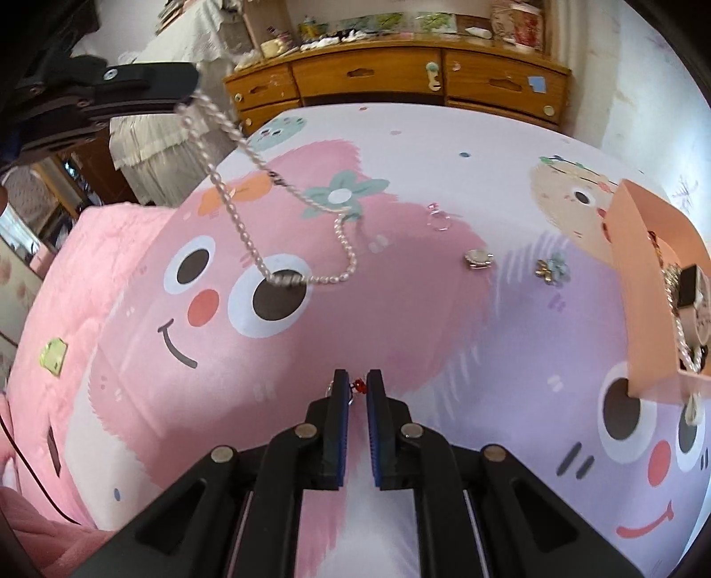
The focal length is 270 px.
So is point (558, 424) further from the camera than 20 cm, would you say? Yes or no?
No.

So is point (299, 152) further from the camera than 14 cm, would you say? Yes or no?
Yes.

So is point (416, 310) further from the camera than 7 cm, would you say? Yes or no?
Yes.

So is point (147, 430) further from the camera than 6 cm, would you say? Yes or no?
Yes.

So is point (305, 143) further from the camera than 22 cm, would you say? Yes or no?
Yes.

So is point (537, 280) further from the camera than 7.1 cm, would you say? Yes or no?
Yes.

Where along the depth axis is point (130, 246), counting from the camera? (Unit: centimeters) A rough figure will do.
52 cm.

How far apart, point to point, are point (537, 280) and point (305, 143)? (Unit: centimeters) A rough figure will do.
30 cm.

